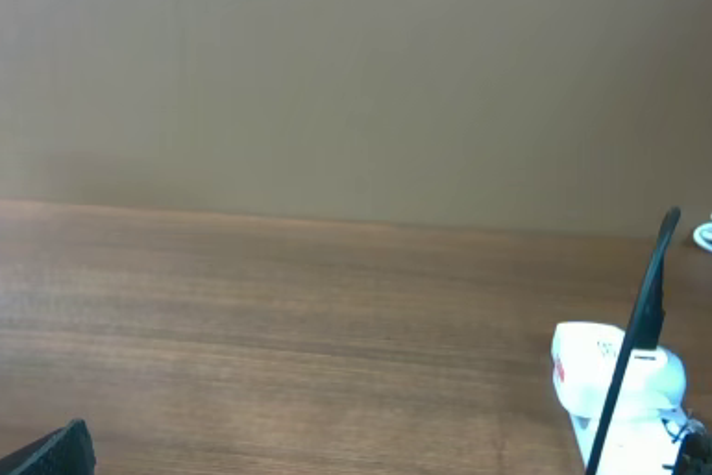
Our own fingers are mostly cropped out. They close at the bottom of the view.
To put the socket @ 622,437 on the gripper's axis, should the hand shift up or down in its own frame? down
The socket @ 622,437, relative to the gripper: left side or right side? right
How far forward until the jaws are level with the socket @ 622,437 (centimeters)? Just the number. 18.3
